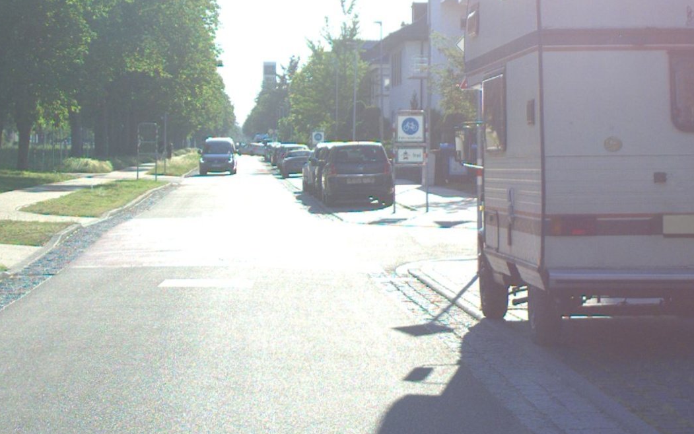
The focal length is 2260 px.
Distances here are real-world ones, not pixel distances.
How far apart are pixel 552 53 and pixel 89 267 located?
44.1ft

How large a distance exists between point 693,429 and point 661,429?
17cm

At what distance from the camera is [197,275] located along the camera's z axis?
25993mm

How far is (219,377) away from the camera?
14518mm

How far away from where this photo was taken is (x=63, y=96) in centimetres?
7966

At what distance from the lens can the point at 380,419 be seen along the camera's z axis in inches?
493

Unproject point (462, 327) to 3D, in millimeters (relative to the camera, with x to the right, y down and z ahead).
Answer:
(979, 938, 19269)

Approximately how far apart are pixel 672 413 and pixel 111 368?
13.1 feet

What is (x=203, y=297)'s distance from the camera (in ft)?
73.5

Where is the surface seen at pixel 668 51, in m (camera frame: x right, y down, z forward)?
(2.17, -1.11, 15.30)

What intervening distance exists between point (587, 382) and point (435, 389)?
1.10m

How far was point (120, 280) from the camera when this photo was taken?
2505cm

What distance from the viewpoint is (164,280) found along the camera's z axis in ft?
82.3

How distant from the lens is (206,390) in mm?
13738

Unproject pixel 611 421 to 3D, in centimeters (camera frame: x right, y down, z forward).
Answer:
(151, 116, 1298)

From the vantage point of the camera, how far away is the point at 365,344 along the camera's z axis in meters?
17.2
